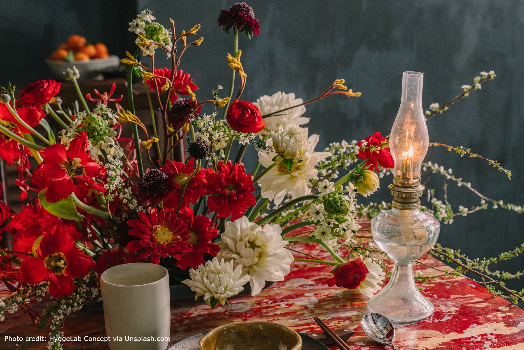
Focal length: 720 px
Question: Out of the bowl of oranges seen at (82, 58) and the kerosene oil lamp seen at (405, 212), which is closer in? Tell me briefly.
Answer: The kerosene oil lamp, it seems.

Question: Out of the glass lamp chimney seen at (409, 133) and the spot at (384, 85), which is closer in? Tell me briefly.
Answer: The glass lamp chimney seen at (409, 133), it seems.

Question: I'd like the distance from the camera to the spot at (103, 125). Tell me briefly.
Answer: Approximately 39.7 inches.

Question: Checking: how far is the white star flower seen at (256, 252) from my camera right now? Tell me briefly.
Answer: Roughly 42.0 inches from the viewpoint.

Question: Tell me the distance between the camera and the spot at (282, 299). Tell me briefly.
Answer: Maybe 45.3 inches.

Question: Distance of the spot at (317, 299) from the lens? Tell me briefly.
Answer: Roughly 45.3 inches from the viewpoint.

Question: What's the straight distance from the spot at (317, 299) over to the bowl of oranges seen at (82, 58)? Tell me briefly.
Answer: Around 51.4 inches.

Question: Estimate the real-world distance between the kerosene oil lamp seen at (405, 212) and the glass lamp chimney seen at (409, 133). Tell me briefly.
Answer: Roughly 4.8 inches in a straight line.

